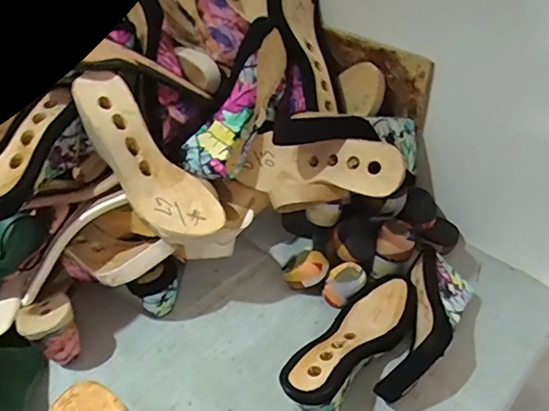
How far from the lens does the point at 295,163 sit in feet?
2.155

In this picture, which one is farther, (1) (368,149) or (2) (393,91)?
(2) (393,91)

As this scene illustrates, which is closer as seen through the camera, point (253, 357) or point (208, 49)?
point (253, 357)

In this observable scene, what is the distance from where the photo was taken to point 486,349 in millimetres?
622

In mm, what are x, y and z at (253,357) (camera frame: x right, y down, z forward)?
(-26, 187, 622)

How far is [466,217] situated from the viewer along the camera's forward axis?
871 mm

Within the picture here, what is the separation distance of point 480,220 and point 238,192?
434 millimetres

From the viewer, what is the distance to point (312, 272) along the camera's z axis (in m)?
0.666

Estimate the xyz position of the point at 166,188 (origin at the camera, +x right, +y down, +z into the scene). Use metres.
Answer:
(-0.128, -0.021, 0.597)

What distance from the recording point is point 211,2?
70.1cm

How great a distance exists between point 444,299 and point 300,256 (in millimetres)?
193

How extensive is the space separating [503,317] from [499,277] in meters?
0.064

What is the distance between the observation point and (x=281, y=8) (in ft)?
2.244

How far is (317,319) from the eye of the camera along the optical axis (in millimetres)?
657

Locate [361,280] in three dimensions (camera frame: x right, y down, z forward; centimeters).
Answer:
(11.5, 9.9, 66.7)

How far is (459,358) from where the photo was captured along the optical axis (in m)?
0.613

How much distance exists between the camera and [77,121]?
608 millimetres

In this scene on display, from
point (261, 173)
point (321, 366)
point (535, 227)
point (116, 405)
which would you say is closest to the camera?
point (116, 405)

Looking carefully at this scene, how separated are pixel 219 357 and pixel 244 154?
0.257 metres

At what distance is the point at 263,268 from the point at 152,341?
0.181 meters

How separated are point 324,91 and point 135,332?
409mm

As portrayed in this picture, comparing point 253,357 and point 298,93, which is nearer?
point 253,357

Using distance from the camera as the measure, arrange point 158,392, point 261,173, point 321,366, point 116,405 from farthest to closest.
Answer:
point 261,173, point 158,392, point 321,366, point 116,405
